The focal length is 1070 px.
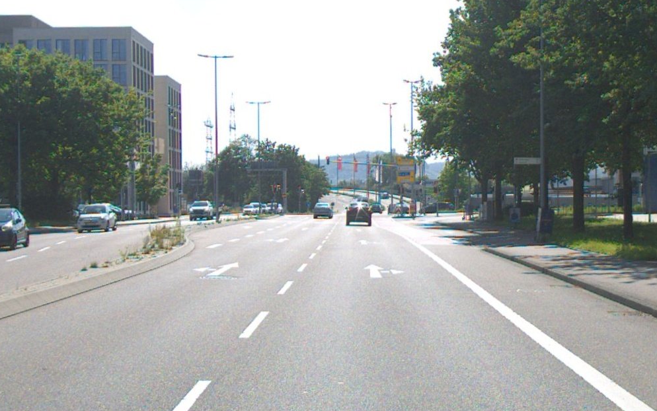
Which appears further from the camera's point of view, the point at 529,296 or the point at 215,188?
the point at 215,188

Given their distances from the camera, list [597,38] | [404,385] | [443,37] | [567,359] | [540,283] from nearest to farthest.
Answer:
[404,385] < [567,359] < [540,283] < [597,38] < [443,37]

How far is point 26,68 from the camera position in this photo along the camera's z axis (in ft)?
223

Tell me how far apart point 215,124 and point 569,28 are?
39.4 metres

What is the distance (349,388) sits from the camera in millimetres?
9062

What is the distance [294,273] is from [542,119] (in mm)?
25427

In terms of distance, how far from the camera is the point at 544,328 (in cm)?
1340

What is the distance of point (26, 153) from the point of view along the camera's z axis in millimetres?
67225

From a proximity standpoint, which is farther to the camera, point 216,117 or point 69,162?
point 69,162

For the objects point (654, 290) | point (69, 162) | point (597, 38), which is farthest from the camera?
point (69, 162)

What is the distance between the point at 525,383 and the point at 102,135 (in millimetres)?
65048

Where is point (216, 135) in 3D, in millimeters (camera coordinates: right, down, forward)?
(-7161, -4277, 68956)

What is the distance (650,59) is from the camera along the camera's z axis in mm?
32141

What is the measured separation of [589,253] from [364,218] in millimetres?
47474

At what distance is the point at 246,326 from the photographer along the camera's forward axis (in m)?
13.8

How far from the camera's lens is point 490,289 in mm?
19466

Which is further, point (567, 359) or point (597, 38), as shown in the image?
point (597, 38)

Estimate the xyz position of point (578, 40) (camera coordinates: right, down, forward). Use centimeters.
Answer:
(801, -504, 3374)

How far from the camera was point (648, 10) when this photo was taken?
1161 inches

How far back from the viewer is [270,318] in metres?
14.5

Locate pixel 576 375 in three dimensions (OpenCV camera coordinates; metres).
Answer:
(2.27, 1.49, 9.67)

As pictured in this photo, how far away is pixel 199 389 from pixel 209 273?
1494 cm

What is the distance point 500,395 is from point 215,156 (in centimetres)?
6097
